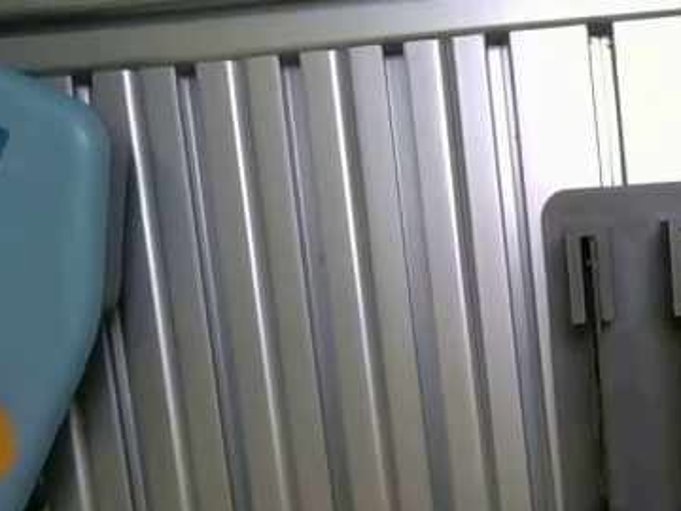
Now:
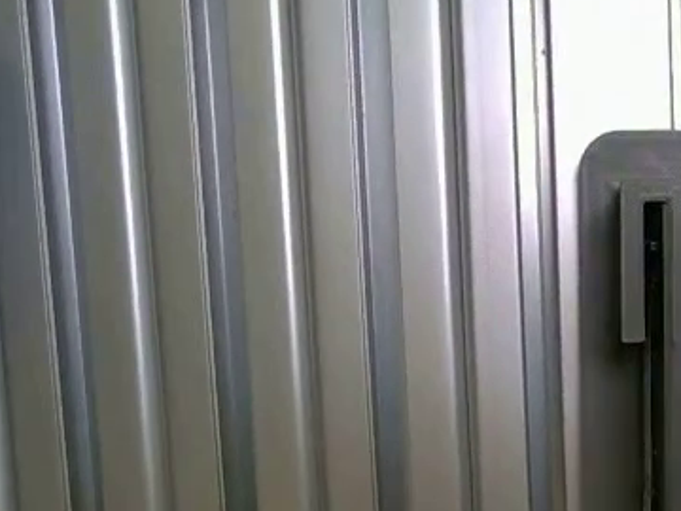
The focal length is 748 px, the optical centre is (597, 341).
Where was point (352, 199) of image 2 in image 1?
[397, 244]
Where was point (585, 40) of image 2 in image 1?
[541, 131]
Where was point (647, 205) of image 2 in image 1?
[582, 239]
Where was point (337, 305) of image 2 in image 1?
[392, 313]
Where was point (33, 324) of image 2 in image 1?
[196, 339]
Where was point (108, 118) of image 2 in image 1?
[237, 202]
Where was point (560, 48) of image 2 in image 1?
[525, 137]
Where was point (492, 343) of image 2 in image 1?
[494, 332]
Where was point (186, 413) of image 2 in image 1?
[298, 390]
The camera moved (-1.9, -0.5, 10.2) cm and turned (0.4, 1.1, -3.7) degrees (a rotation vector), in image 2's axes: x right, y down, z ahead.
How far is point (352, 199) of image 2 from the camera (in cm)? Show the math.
Same point in image 1: (397, 244)
Lens distortion: small
Without the rotation = (397, 244) rotated by (-0.4, -1.1, 3.7) degrees = (388, 236)
Shift in y = 236 - 199 = 37 px
Pixels from centre = 236 - 341 = -105 px
Depth = (focal length * move down - pixels from centre * move ahead) / shift = (748 * (-0.5) - (-105) * 10.2) / 37 = (-374 - (-1071)) / 37 = 697 / 37 = 18.8 cm
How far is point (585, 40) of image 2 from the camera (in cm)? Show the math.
Same point in image 1: (541, 131)
Lens distortion: small
Without the rotation = (541, 131) rotated by (-0.4, -1.1, 3.7) degrees = (540, 133)
Shift in y = 133 - 40 = 93 px
Pixels from centre = 133 - 341 = -208 px
Depth = (focal length * move down - pixels from centre * move ahead) / shift = (748 * (-0.5) - (-208) * 10.2) / 93 = (-374 - (-2121.6)) / 93 = 1747.6 / 93 = 18.8 cm
